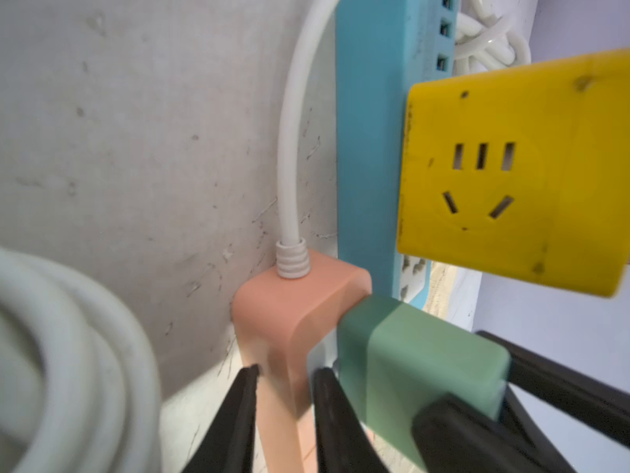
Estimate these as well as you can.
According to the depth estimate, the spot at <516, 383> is 0.09 m from the camera.
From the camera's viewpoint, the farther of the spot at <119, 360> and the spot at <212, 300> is the spot at <212, 300>.
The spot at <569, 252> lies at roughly 0.08 m from the camera.
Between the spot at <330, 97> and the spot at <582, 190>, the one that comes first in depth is the spot at <582, 190>.
